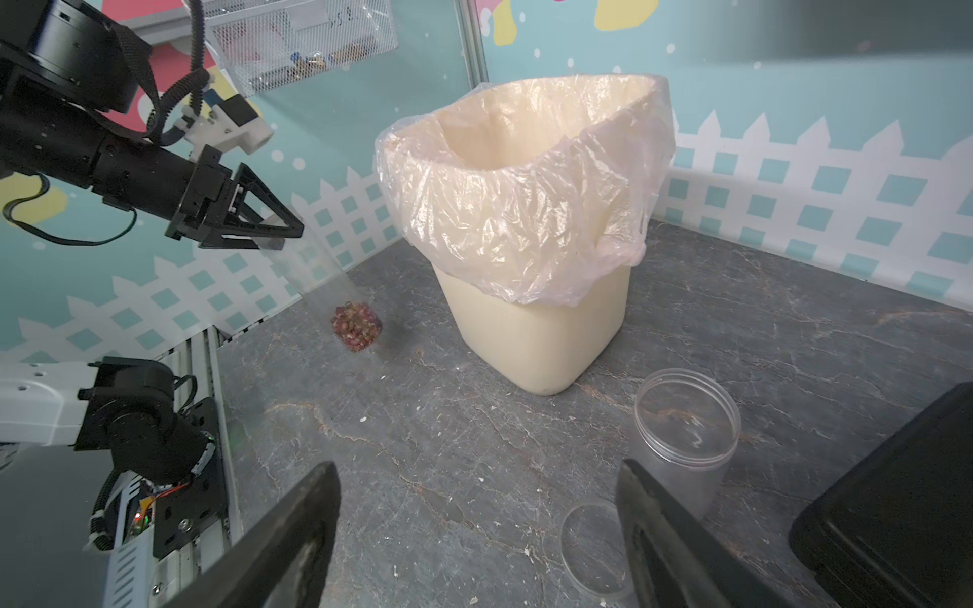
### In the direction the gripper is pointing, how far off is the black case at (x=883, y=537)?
Only counting the approach direction, the black case at (x=883, y=537) is forward of the fingertip plane by 6.2 cm.

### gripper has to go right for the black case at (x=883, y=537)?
yep

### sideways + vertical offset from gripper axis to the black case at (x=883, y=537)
To line the gripper up with the black case at (x=883, y=537) in its own frame, it should move 24.3 cm to the right and 12.6 cm down.

